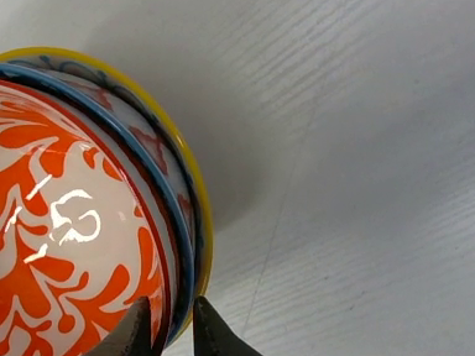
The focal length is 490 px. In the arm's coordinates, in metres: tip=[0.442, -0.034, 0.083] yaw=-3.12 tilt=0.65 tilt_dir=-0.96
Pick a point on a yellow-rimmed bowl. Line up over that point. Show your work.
Yellow-rimmed bowl: pixel (53, 58)
Spot straight below the gripper: (173, 297)
Gap right in the picture: about -0.041 m
Gap up in the picture: about 0.069 m
Picture right, in the arm's axes = (cos(yaw), sin(yaw)) = (cos(-3.12), sin(-3.12)) = (-1.000, -0.022)
Picture up, in the arm's axes = (-sin(yaw), cos(yaw)) = (0.022, -1.000)
Move = gap right * picture right + gap up * picture up = -0.041 * (-1.000, -0.022) + 0.069 * (0.022, -1.000) = (0.043, -0.068) m
Goal = tip + move = (0.442, -0.034) + (0.043, -0.068) = (0.485, -0.102) m
Distance to move = sqrt(0.043^2 + (-0.068)^2) = 0.080 m
Lined up before moving (within 0.02 m)? 0.080 >= 0.02, so no
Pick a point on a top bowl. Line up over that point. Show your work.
Top bowl: pixel (21, 246)
Spot straight below the gripper: (173, 297)
Gap right in the picture: about -0.078 m
Gap up in the picture: about -0.003 m
Picture right, in the arm's axes = (cos(yaw), sin(yaw)) = (cos(-3.12), sin(-3.12)) = (-1.000, -0.022)
Picture up, in the arm's axes = (-sin(yaw), cos(yaw)) = (0.022, -1.000)
Move = gap right * picture right + gap up * picture up = -0.078 * (-1.000, -0.022) + (-0.003) * (0.022, -1.000) = (0.078, 0.005) m
Goal = tip + move = (0.442, -0.034) + (0.078, 0.005) = (0.520, -0.029) m
Distance to move = sqrt(0.078^2 + 0.005^2) = 0.078 m
Lined up before moving (within 0.02 m)? 0.078 >= 0.02, so no
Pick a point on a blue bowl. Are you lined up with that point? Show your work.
Blue bowl: pixel (24, 76)
Spot straight below the gripper: (173, 297)
Gap right in the picture: about -0.039 m
Gap up in the picture: about 0.065 m
Picture right, in the arm's axes = (cos(yaw), sin(yaw)) = (cos(-3.12), sin(-3.12)) = (-1.000, -0.022)
Picture up, in the arm's axes = (-sin(yaw), cos(yaw)) = (0.022, -1.000)
Move = gap right * picture right + gap up * picture up = -0.039 * (-1.000, -0.022) + 0.065 * (0.022, -1.000) = (0.040, -0.064) m
Goal = tip + move = (0.442, -0.034) + (0.040, -0.064) = (0.482, -0.098) m
Distance to move = sqrt(0.040^2 + (-0.064)^2) = 0.075 m
Lined up (within 0.02 m)? 0.075 >= 0.02, so no
